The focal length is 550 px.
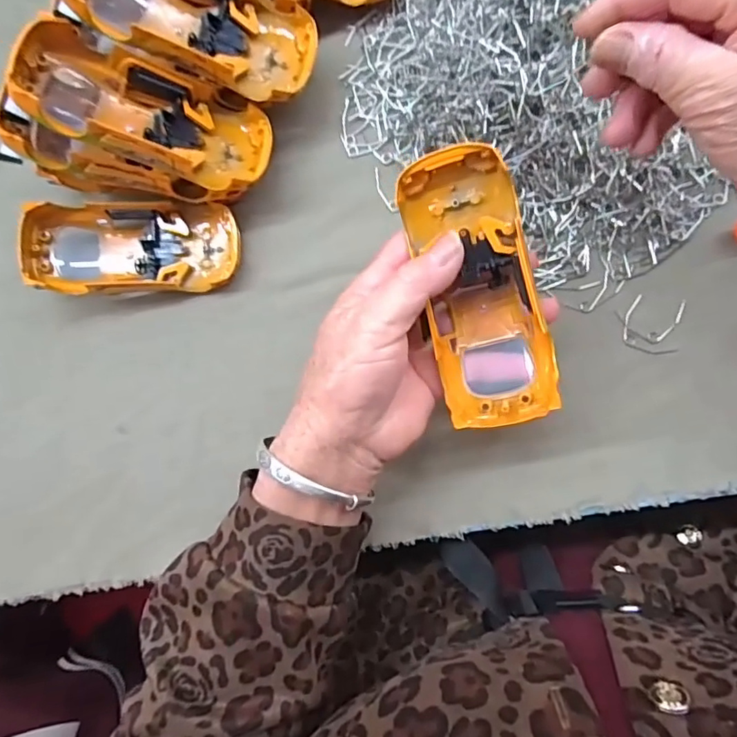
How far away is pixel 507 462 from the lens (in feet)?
1.039

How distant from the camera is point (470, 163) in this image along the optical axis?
0.254m

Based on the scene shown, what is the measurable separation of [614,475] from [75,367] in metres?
0.343

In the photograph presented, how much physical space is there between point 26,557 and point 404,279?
32.6cm

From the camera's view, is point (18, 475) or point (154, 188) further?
point (18, 475)

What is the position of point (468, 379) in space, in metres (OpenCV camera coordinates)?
(0.052, 0.006, 0.284)

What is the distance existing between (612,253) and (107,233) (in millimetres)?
312

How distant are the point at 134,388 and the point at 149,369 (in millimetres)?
17

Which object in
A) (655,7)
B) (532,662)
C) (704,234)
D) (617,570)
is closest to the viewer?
(655,7)

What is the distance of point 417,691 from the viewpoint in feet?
0.768

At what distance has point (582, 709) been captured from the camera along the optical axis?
212 mm

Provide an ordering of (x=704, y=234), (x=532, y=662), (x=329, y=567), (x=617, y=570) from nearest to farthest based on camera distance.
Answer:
(x=532, y=662) < (x=329, y=567) < (x=704, y=234) < (x=617, y=570)

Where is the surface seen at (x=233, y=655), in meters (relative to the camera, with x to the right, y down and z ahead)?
(-0.064, 0.136, 0.259)

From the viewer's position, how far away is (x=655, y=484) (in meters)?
0.303

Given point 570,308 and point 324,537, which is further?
point 570,308

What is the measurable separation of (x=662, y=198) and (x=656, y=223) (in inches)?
0.55

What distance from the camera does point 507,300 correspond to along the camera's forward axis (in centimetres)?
27.9

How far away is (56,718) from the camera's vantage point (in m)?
0.670

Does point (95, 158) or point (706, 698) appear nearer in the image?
point (706, 698)

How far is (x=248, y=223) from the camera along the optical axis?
1.147ft

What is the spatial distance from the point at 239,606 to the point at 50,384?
0.215m

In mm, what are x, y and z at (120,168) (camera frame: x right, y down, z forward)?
(-140, -113, 309)

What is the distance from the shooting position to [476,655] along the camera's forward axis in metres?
0.252
